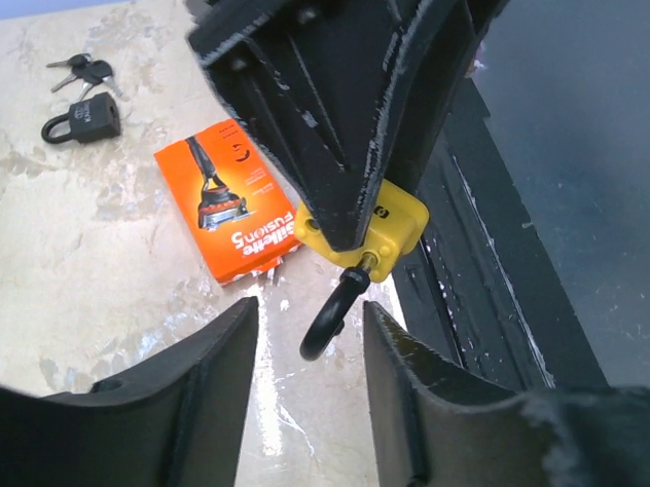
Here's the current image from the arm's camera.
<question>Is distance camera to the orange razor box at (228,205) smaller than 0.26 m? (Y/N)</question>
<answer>N</answer>
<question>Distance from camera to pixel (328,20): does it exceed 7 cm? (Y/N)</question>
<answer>Y</answer>
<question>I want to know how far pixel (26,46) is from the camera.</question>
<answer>~56.7 cm</answer>
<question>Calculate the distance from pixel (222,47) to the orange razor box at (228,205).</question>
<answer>~30.6 cm</answer>
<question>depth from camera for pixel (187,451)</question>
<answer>~7.5 cm</answer>
